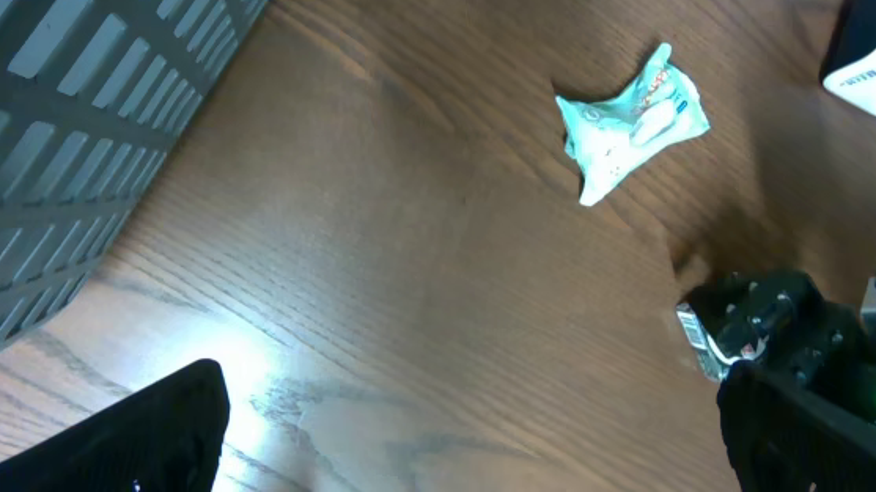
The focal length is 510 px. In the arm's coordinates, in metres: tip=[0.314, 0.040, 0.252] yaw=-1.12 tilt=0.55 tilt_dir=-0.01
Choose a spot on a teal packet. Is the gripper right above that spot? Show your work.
Teal packet: at (620, 129)
Spot straight below the gripper: (365, 271)
Offset right in the image ≈ 0.166 m
Offset up in the image ≈ 0.100 m
Image right, in the arm's axes = (cos(yaw), sin(yaw)) = (cos(-1.12), sin(-1.12)) = (0.436, -0.900)
Image up, in the arm's axes = (-sin(yaw), cos(yaw)) = (0.900, 0.436)
Move = offset right × image right + offset up × image up = 0.166 × (0.436, -0.900) + 0.100 × (0.900, 0.436) = (0.162, -0.106) m
Target = tip + move = (0.314, 0.040) + (0.162, -0.106) = (0.476, -0.066) m
Length of the move = √(0.162² + (-0.106)²) = 0.194 m
Lined up (within 0.02 m)? 0.194 ≥ 0.02, so no
